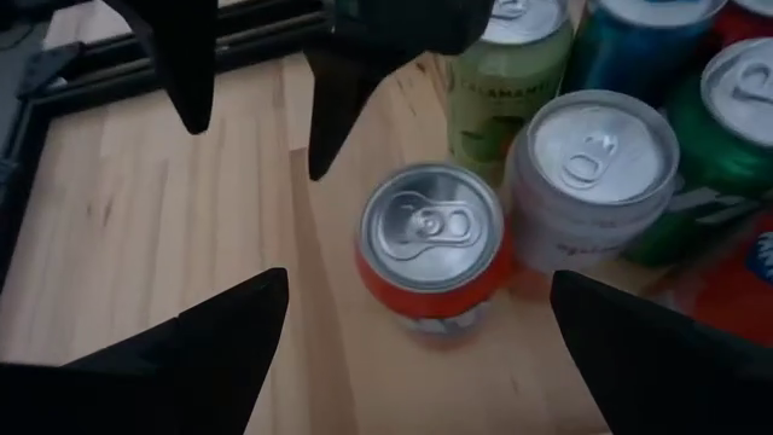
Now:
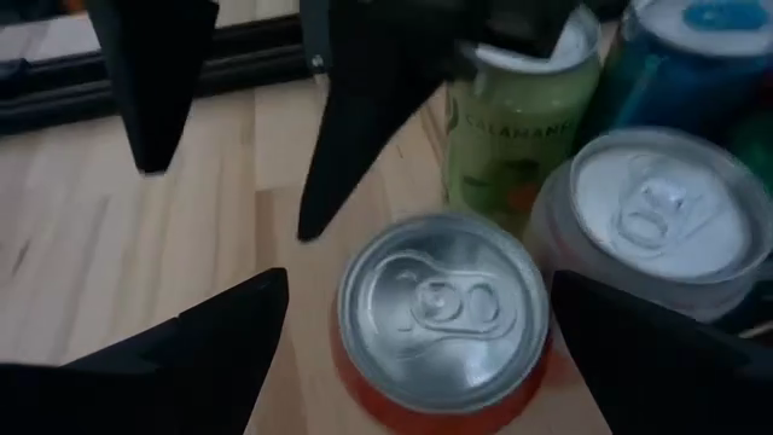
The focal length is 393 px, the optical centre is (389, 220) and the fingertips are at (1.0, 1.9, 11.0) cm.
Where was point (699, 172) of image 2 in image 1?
[631, 121]
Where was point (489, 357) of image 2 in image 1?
[464, 257]
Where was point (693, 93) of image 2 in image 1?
[643, 56]
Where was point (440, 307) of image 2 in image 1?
[429, 227]
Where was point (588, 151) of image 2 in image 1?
[546, 111]
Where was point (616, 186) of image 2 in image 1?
[565, 137]
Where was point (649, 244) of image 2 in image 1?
[586, 179]
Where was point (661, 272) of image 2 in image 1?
[594, 198]
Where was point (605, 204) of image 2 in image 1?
[557, 151]
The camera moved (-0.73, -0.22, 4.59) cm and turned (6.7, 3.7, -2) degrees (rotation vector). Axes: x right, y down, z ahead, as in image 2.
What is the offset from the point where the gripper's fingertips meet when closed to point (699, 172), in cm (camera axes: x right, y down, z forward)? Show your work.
In image 1: (631, 121)
Lens distortion: small
Corrected for the turn = (631, 121) rotated by (-6.7, -3.7, 2) degrees = (595, 179)
Disparity in x = 595 − 699 = -104 px
Pixels from centre = 595 − 389 = 206 px
Depth = (focal length × move right − pixels from centre × move ahead) ÷ disparity = (393 × (-0.73) − 206 × 4.59) ÷ (-104) = (-286.89 − 945.54) ÷ (-104) = -1232.43 ÷ (-104) = 11.9 cm
Right of the camera ≈ 9.6 cm
Down from the camera ≈ -1.5 cm
From the fingertips = (right, down, depth) − fingertips = (9.6, -1.5, 11.9) − (1.0, 1.9, 11.0) = (8.6, -3.4, 0.9) cm
Would the fingertips close on that exact spot? no
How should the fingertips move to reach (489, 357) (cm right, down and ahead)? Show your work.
In image 1: (464, 257)
Lens distortion: small
Corrected for the turn = (464, 257) rotated by (-6.7, -3.7, 2) degrees = (437, 306)
Disparity in x = 437 − 489 = -52 px
Pixels from centre = 437 − 389 = 48 px
Depth = (focal length × move right − pixels from centre × move ahead) ÷ disparity = (393 × (-0.73) − 48 × 4.59) ÷ (-52) = (-286.89 − 220.32) ÷ (-52) = -507.21 ÷ (-52) = 9.8 cm
Right of the camera = (x − centre x) × depth ÷ focal length = (489 − 389) × 9.8 ÷ 393 = 2.5 cm
Down from the camera = (y − centre y) × depth ÷ focal length = (357 − 220) × 9.8 ÷ 393 = 3.4 cm
From the fingertips = (right, down, depth) − fingertips = (2.5, 3.4, 9.8) − (1.0, 1.9, 11.0) = (1.5, 1.5, -1.2) cm
Would the fingertips close on that exact spot? maybe
